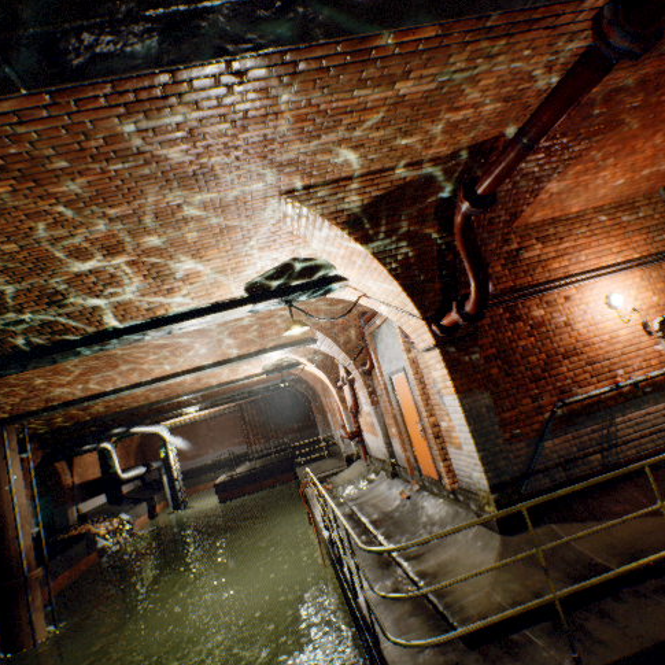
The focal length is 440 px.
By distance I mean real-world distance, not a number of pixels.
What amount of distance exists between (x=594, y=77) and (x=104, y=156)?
3327 mm

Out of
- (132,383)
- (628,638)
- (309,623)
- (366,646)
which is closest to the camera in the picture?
(628,638)

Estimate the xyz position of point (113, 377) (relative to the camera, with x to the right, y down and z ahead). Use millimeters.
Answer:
(-5110, 1044, 10007)

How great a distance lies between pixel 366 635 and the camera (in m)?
5.08

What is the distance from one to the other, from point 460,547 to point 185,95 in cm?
633

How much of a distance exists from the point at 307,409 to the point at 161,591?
1364 cm

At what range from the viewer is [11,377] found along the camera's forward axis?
26.8ft

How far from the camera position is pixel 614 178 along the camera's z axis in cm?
666

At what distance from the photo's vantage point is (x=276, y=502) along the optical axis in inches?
1069

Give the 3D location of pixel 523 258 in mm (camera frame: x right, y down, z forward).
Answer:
(2953, -1159, 6942)

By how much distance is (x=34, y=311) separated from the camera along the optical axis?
16.8 ft

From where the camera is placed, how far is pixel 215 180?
384cm

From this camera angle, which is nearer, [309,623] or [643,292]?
[643,292]

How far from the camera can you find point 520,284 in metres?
6.85

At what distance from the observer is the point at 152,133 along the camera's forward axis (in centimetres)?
286

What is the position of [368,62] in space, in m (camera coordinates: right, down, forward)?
(0.22, -1.68, 2.72)

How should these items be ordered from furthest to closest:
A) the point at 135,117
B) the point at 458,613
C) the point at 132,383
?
the point at 132,383, the point at 458,613, the point at 135,117

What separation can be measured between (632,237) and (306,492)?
1183 centimetres

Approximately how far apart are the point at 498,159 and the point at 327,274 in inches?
121

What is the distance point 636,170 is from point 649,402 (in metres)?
3.43

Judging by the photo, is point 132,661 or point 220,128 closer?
point 220,128

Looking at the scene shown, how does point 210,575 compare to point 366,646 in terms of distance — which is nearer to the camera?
point 366,646

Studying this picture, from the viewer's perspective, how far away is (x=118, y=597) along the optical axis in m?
21.2
